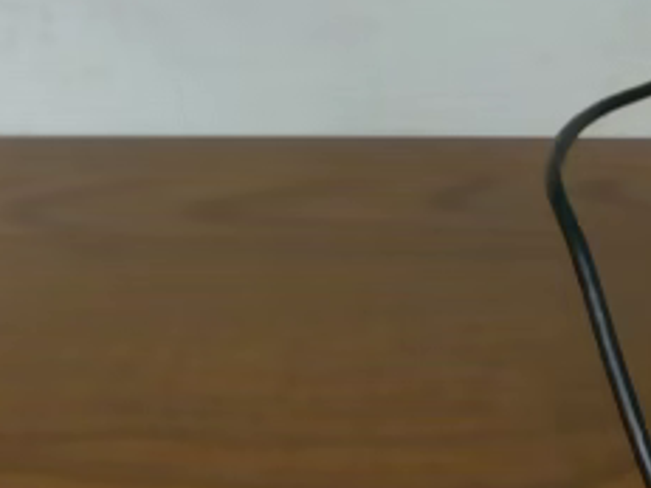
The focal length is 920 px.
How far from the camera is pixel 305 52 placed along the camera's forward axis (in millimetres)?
605

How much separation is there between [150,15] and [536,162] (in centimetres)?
25.8

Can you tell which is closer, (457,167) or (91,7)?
(457,167)

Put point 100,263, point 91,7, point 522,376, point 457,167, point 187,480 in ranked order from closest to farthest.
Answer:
1. point 187,480
2. point 522,376
3. point 100,263
4. point 457,167
5. point 91,7

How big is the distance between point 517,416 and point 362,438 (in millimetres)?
62

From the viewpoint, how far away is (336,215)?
20.62 inches

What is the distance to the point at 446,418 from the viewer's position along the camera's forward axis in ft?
1.193

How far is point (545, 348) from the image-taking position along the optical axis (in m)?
0.396

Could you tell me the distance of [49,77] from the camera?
63.5 centimetres

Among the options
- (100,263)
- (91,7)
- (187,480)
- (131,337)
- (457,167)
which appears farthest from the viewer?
(91,7)

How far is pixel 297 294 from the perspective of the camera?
45.2cm

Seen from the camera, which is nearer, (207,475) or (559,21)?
(207,475)

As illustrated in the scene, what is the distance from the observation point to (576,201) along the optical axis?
0.520 meters

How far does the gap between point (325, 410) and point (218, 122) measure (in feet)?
1.008

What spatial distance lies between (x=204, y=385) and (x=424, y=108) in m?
0.287

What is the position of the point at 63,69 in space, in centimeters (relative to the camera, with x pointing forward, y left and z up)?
(63.0, 16.2, 11.1)

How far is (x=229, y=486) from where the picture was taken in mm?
344

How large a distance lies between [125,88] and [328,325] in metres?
0.277

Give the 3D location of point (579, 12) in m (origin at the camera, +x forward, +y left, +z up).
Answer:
(0.569, -0.162, 0.148)

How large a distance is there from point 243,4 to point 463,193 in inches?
7.34

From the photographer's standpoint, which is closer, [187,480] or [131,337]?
[187,480]

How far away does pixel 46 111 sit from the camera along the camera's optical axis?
64.6cm

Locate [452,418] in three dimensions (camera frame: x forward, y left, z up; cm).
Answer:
(36.3, -5.1, -7.0)
